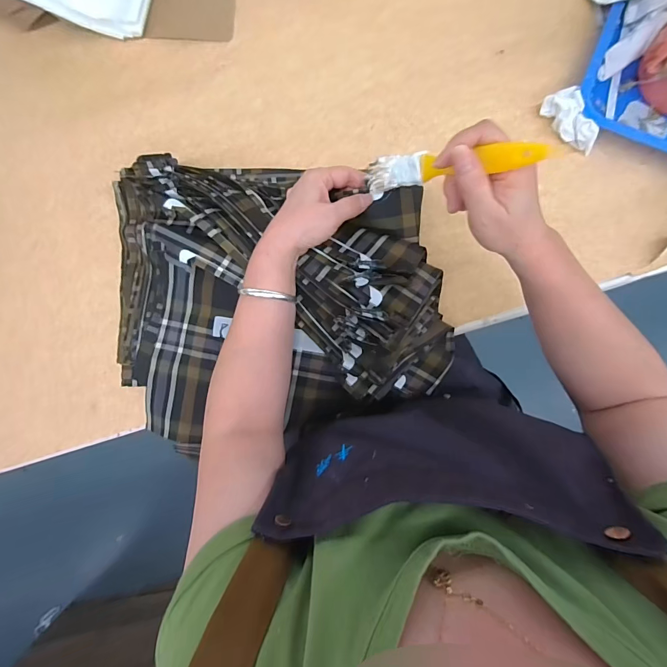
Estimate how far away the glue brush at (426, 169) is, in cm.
31.2
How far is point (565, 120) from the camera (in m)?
0.436
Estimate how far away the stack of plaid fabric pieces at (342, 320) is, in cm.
41.9
